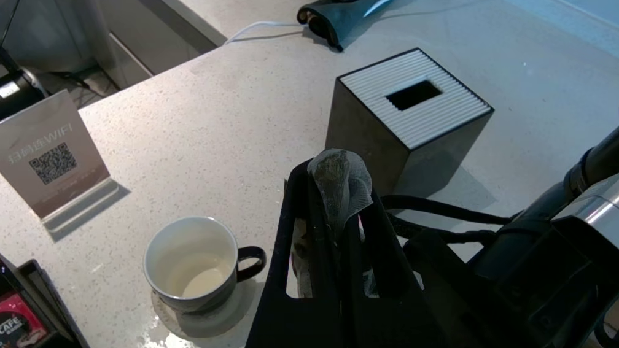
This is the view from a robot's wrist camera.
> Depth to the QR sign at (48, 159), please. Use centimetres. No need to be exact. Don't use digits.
forty-four centimetres
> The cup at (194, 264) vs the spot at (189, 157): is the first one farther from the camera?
no
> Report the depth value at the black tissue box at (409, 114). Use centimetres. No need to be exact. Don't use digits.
forty-five centimetres
